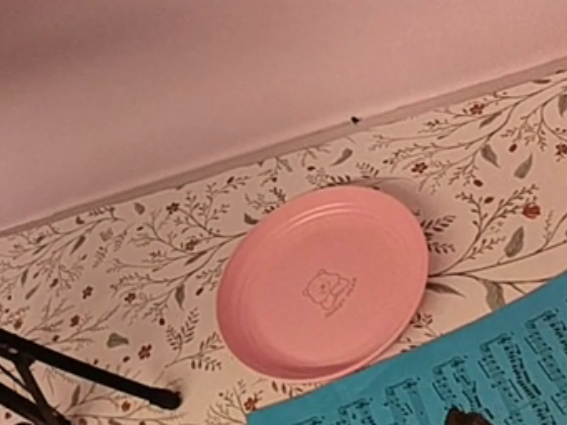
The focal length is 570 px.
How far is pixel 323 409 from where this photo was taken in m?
0.433

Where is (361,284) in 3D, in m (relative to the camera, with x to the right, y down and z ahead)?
(0.068, 0.063, 0.488)

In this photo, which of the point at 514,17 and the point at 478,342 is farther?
the point at 514,17

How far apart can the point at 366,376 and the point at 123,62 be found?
41.7 centimetres

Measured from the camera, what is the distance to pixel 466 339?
419mm

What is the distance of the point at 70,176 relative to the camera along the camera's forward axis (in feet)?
2.443

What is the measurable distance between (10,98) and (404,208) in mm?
494

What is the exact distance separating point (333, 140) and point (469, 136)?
0.515 feet

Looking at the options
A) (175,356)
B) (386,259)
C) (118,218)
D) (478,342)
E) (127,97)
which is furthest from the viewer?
(118,218)

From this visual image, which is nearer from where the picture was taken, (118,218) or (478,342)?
(478,342)

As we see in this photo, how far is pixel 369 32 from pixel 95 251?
0.422 meters

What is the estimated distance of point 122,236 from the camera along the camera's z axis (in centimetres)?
68.5

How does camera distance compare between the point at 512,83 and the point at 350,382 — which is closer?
the point at 350,382

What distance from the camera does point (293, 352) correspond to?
1.559ft

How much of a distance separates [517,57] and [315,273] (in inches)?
12.62

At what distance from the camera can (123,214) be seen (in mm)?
711

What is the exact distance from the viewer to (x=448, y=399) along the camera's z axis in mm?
396

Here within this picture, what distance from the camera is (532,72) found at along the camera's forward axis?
0.558 meters

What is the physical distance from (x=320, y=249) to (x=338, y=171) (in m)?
0.103

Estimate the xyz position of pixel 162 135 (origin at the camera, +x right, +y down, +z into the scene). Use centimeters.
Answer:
(-14.8, -9.4, 67.7)

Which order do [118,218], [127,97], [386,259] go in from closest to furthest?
[386,259], [127,97], [118,218]

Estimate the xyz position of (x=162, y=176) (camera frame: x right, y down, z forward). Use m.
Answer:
(-0.158, -0.046, 0.725)

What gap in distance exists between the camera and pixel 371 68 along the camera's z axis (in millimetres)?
592
